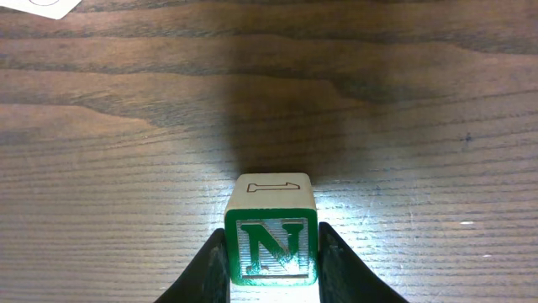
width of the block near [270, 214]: 3.1 centimeters
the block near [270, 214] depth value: 9.0 centimeters
